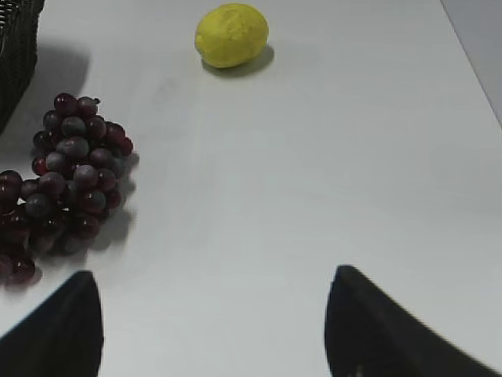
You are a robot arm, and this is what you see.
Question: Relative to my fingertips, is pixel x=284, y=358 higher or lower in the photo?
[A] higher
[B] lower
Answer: [B]

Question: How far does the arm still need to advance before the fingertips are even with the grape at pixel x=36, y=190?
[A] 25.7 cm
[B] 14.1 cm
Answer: [A]

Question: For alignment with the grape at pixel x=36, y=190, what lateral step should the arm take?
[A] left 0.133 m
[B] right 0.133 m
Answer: [A]

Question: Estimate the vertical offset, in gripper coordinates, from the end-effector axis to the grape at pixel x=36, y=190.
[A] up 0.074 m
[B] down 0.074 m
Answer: [B]

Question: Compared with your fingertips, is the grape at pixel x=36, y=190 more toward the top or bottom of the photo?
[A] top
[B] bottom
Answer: [A]

